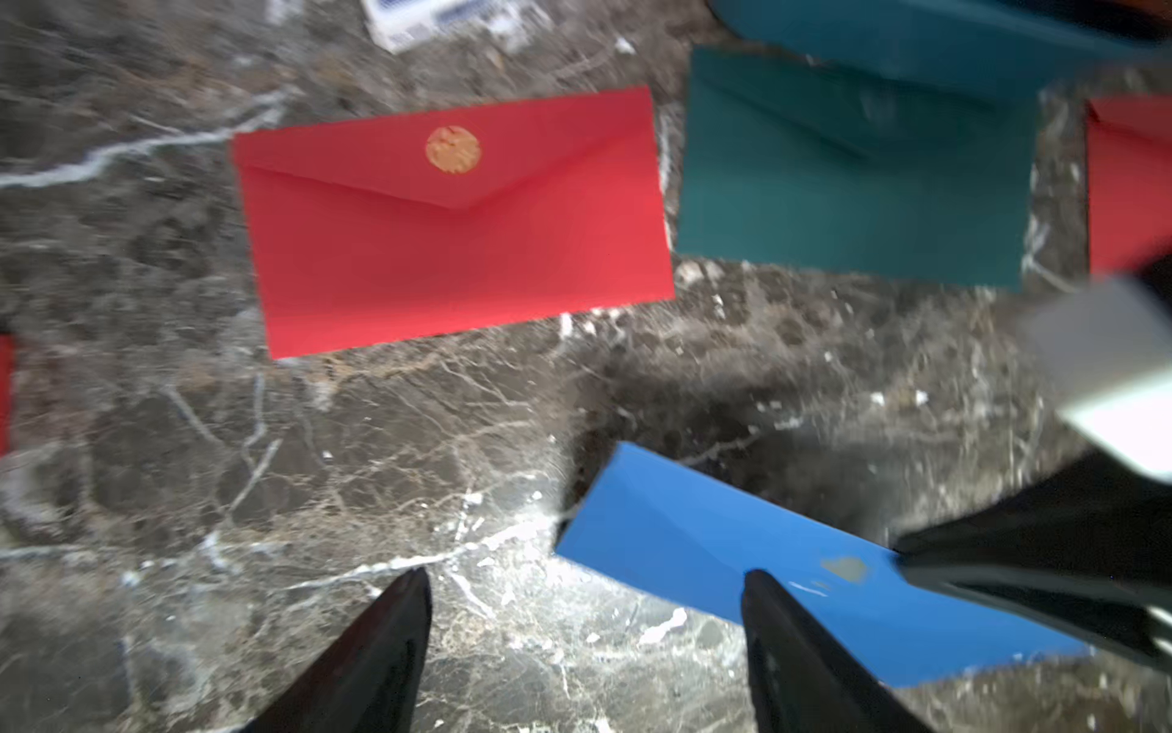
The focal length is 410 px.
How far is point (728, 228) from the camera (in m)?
0.236
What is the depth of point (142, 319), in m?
0.211
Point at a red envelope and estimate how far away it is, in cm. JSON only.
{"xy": [456, 222], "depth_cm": 22.3}
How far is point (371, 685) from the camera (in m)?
0.072
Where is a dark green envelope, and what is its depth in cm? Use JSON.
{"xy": [850, 184], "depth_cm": 24.2}
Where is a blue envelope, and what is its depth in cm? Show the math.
Position in the image: (730, 545)
Endpoints: (585, 497), (995, 665)
Size in the image = √((995 − 585)² + (665 − 497)²) = 443 px
Actual size ≈ 20.6 cm
Distance from the camera = focal length × actual size ÷ size in the image = 410 × 20.6 ÷ 443 = 19.1 cm
